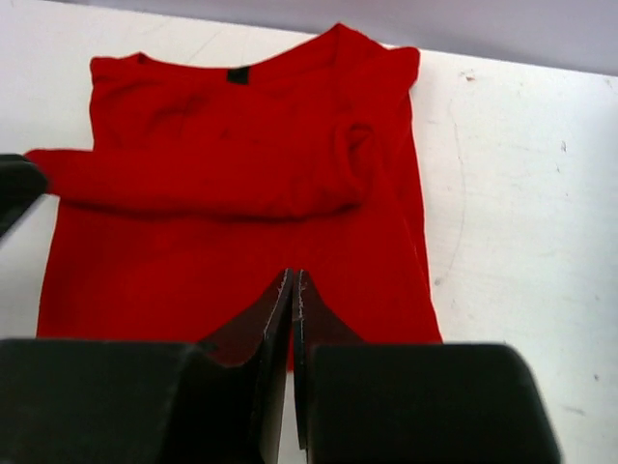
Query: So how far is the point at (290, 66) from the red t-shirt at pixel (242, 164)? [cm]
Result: 9.4 cm
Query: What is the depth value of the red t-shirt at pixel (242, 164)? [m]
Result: 0.253 m
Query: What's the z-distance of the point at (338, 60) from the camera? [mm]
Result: 279 mm
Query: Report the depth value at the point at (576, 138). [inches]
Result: 10.1 in
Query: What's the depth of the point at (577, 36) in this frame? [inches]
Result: 10.4 in
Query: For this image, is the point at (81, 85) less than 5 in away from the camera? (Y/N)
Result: N
